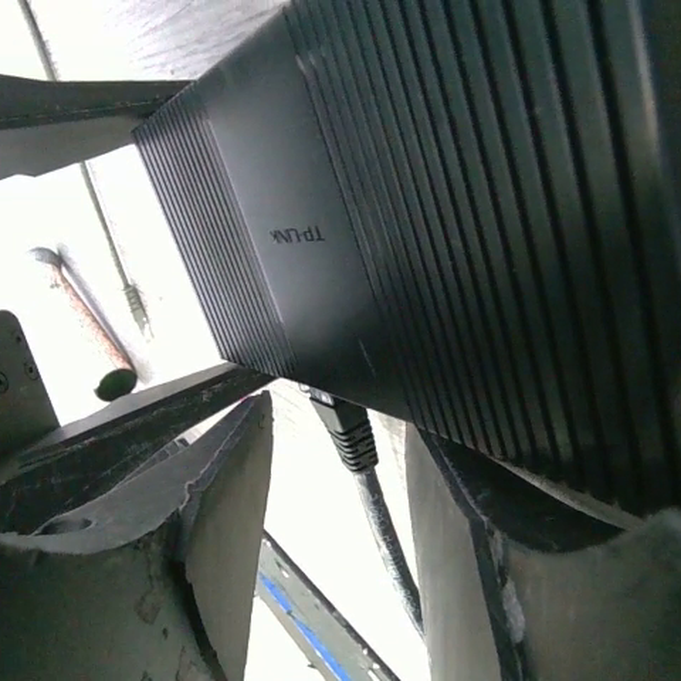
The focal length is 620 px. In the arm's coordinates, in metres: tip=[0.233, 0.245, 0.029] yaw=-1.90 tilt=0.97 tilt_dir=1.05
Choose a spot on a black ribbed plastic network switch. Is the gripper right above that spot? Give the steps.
Black ribbed plastic network switch: pixel (502, 195)
Where the gripper would land: (336, 410)
Offset right in the picture ≈ 0.046 m
Offset up in the picture ≈ 0.081 m
Picture right, in the arm's axes = (cos(yaw), sin(yaw)) = (cos(-1.90), sin(-1.90)) = (-0.323, -0.946)
Picture up, in the arm's axes = (-sin(yaw), cos(yaw)) = (0.946, -0.323)
Move = offset right × picture right + offset up × picture up = 0.046 × (-0.323, -0.946) + 0.081 × (0.946, -0.323) = (0.062, -0.070) m
Goal = tip + move = (0.233, 0.245) + (0.062, -0.070) = (0.295, 0.175) m
Distance to move = √(0.062² + (-0.070)²) = 0.094 m
Lined up (within 0.02 m)? 0.094 ≥ 0.02, so no
